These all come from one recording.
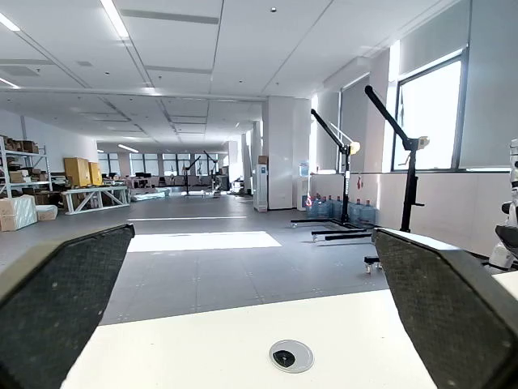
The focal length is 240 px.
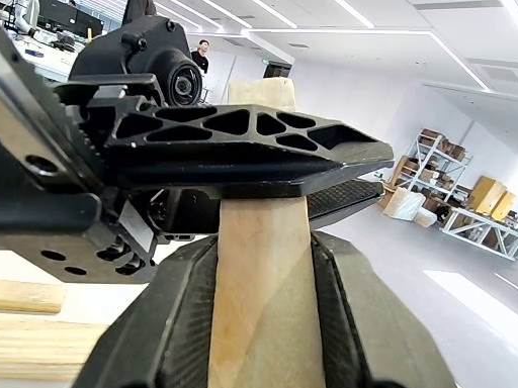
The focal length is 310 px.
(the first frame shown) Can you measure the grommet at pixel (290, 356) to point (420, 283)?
12.1 inches
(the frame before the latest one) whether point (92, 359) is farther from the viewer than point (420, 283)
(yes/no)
yes
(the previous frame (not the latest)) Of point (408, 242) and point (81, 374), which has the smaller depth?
point (408, 242)
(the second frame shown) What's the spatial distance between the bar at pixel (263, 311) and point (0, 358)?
8.9 inches
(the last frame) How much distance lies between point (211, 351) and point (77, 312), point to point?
9.4 inches
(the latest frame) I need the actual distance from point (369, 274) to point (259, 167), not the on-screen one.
1.7 inches
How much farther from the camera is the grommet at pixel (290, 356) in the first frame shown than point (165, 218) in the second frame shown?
7.6 inches
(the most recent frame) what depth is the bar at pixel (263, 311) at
3.2 inches
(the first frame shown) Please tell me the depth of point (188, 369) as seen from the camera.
12.1 inches
